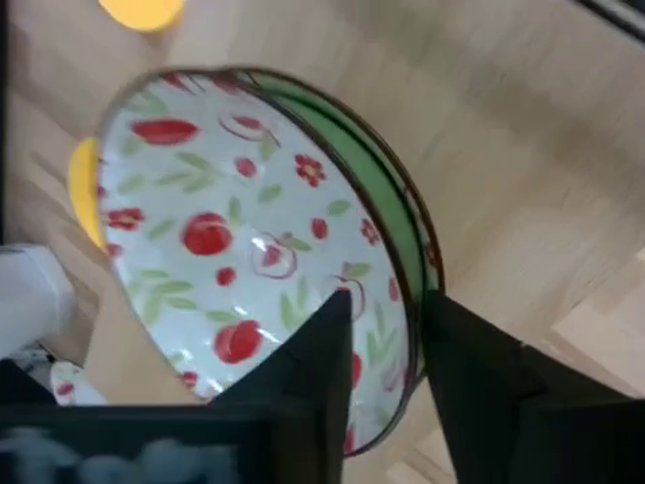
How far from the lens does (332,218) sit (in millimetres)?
142

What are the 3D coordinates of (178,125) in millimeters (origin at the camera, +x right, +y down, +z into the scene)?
(-43, -35, 134)

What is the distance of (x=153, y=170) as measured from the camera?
0.147 metres

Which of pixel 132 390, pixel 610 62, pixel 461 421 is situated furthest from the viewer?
pixel 132 390

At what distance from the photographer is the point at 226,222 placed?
0.530ft

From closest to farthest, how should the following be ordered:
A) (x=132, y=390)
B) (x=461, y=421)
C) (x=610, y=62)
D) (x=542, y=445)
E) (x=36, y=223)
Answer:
1. (x=542, y=445)
2. (x=461, y=421)
3. (x=610, y=62)
4. (x=132, y=390)
5. (x=36, y=223)

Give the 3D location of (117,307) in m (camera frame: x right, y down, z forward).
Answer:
(-0.129, 0.041, 0.287)

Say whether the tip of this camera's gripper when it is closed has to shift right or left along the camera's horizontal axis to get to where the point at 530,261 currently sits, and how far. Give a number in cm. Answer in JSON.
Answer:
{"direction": "right", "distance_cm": 5.5}

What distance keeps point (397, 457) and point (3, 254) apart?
1.837 ft

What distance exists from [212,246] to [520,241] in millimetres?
111

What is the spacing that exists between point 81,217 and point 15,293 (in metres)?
0.172

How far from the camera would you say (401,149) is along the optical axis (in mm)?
161

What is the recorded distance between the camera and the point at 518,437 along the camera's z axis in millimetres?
62

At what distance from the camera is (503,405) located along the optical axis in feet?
0.218

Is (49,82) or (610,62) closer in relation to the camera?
(610,62)

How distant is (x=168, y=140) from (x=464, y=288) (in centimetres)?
11.7

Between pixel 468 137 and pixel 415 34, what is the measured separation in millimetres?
39

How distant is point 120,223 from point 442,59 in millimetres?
123

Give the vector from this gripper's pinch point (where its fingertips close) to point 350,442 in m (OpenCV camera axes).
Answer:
(-0.011, 0.036, 0.009)

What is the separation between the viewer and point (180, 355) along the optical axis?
0.540ft

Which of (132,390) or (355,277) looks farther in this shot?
(132,390)

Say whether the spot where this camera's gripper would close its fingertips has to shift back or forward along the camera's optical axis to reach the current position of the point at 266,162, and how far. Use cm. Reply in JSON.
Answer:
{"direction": "forward", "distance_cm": 3.1}

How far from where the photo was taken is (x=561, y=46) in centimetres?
12.5

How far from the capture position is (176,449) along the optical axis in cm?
3.6

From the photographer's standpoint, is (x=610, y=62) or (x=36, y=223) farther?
(x=36, y=223)

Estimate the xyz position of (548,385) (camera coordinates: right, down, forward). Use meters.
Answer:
(0.033, 0.021, 0.062)

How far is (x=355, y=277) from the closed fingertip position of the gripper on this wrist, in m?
0.035
